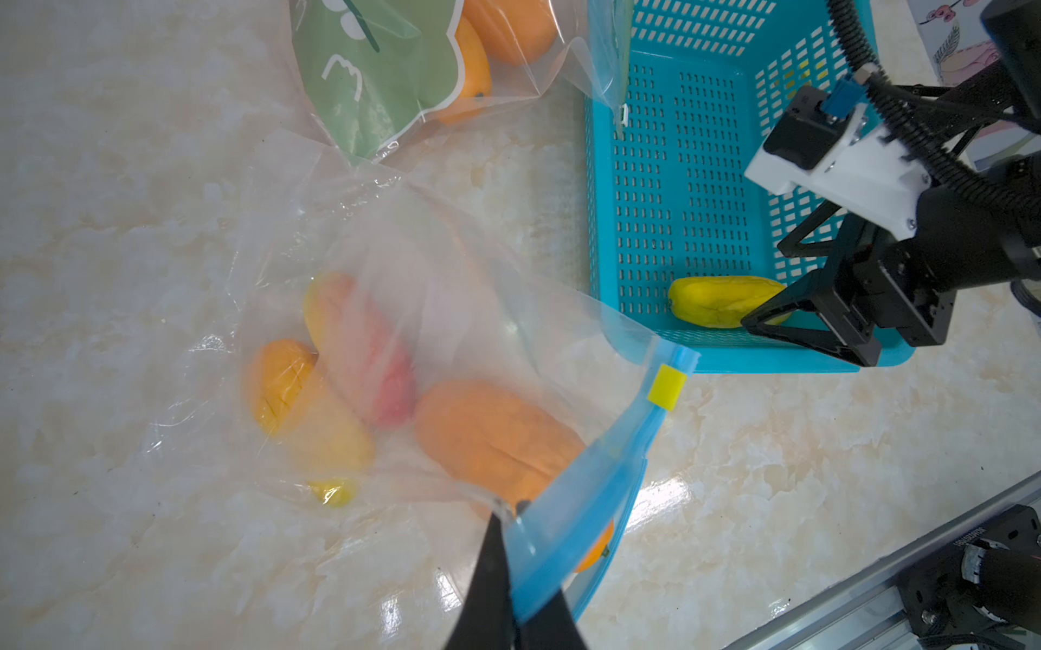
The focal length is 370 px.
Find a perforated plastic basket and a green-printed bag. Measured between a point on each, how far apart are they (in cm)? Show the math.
Perforated plastic basket: pixel (724, 57), depth ≈ 39.3 cm
Green-printed bag: pixel (403, 64), depth ≈ 24.8 cm
Gap across the image ≈ 31.8 cm
Depth gap = 39.3 − 24.8 = 14.5 cm
Distance = √(gap across the image² + depth gap²) = √(31.8² + 14.5²) = 34.9 cm
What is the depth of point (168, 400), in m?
0.270
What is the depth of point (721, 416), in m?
0.355
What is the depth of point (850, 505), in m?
0.370
